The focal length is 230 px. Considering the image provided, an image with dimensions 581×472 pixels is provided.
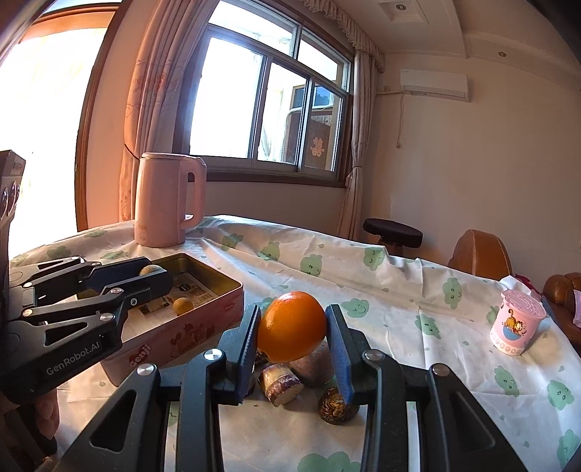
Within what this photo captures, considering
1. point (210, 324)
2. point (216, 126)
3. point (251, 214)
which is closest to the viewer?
point (210, 324)

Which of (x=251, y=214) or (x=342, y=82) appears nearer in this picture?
(x=251, y=214)

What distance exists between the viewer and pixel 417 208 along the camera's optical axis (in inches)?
86.57

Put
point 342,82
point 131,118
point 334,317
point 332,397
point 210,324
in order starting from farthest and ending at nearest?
point 342,82 > point 131,118 > point 210,324 > point 332,397 > point 334,317

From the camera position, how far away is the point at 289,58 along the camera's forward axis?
1448 millimetres

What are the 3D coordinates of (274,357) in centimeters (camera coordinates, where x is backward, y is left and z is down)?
(-10.0, 0.8, 5.9)

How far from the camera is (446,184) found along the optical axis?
1941 mm

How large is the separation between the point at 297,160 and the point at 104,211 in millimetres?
1540

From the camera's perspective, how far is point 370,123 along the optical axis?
2186 millimetres

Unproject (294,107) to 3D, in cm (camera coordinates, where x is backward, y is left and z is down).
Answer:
(-176.4, -3.0, -111.1)

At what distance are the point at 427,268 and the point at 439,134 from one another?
2.298 meters

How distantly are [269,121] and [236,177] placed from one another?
22.49 inches

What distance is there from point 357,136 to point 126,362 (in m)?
2.457

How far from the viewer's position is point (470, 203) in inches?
70.20

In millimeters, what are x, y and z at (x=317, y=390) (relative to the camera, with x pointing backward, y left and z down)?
(-185, -26, 148)

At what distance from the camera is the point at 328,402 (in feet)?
0.506

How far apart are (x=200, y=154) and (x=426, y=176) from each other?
2147mm

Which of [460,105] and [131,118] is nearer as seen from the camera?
[131,118]

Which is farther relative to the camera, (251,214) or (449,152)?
(449,152)

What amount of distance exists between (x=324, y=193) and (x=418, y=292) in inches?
74.60

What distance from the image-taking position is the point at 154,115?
0.835 meters

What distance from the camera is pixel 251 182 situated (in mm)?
1539

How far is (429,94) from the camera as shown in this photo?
1.842m
